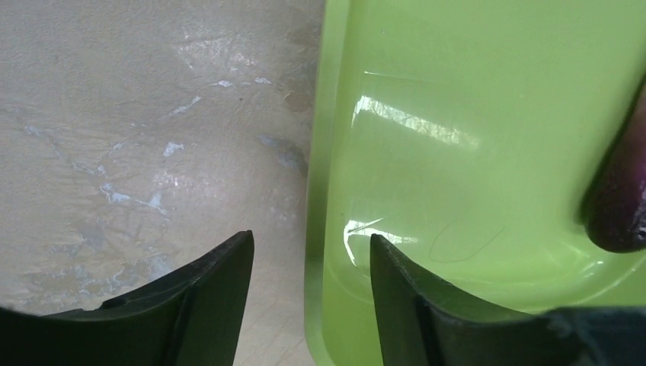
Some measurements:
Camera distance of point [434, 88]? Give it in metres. 0.208 m
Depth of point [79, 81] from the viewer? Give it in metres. 0.184 m
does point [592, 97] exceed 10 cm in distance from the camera yes
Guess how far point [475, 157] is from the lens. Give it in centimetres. 22.7 cm
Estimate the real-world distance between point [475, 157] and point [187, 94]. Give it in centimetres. 19.1 cm
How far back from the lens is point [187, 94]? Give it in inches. 7.6 in
